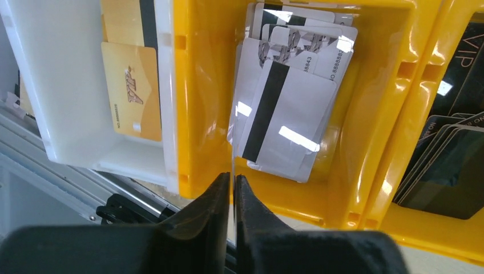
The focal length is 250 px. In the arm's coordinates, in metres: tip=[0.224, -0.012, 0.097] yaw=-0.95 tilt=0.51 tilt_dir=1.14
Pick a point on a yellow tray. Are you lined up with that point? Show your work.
Yellow tray: pixel (449, 236)
Spot straight below the gripper: (255, 139)
Gap right in the picture ~ 0.156 m
Gap up in the picture ~ -0.059 m
Picture right, in the arm's axes = (cos(yaw), sin(yaw)) = (cos(-0.95), sin(-0.95)) = (0.582, -0.813)
Picture up, in the arm's axes = (-sin(yaw), cos(yaw)) = (0.813, 0.582)
Move = gap right * picture right + gap up * picture up = 0.156 * (0.582, -0.813) + (-0.059) * (0.813, 0.582) = (0.043, -0.161) m
Goal = tip + move = (0.224, -0.012) + (0.043, -0.161) = (0.267, -0.173) m
Distance to move = sqrt(0.043**2 + (-0.161)**2) = 0.167 m
Lined up (within 0.02 m)? 0.167 >= 0.02, so no
